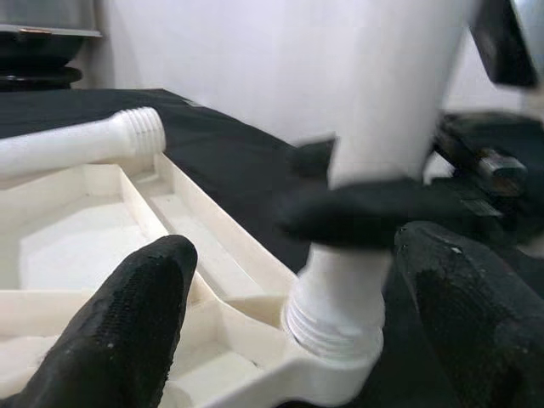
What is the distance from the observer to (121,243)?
0.272m

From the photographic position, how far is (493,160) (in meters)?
0.123

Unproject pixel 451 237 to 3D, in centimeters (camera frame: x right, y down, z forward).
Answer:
(4.1, 0.8, 7.9)

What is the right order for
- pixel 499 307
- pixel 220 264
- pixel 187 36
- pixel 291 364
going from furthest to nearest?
pixel 187 36
pixel 220 264
pixel 291 364
pixel 499 307

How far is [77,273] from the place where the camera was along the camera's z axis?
0.774ft

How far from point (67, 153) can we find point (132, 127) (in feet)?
0.213

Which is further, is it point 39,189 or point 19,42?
point 19,42

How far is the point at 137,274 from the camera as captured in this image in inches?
2.87

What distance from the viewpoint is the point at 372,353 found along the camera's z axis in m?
0.171

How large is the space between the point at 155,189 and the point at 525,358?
1.120 feet

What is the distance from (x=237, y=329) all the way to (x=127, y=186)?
197 mm

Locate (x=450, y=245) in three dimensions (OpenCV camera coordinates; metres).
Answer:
(0.039, 0.009, 0.076)

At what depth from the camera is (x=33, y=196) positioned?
0.938ft

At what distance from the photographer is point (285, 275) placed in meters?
0.218

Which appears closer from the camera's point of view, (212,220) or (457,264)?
(457,264)

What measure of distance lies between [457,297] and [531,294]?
1.2 cm

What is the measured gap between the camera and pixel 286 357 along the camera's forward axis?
16.6 cm

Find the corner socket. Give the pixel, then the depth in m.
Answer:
(336, 341), 0.166 m
